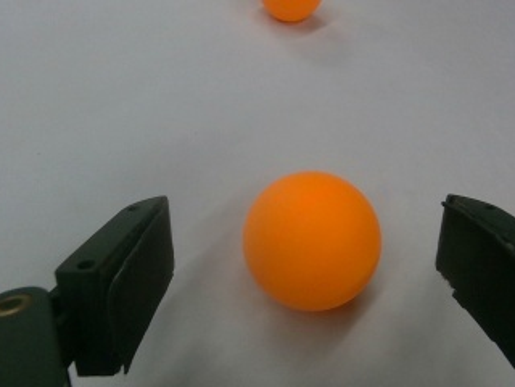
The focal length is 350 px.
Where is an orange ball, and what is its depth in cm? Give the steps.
Position in the image: (311, 226)
Edges: (243, 241), (380, 241)
Apparent size = 380 - 243 = 137 px
Actual size ≈ 3.7 cm
Depth = focal length × actual size / apparent size = 350 × 3.7 / 137 = 9.5 cm
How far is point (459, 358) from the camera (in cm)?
10.7
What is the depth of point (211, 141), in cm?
15.2
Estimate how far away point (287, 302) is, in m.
0.097
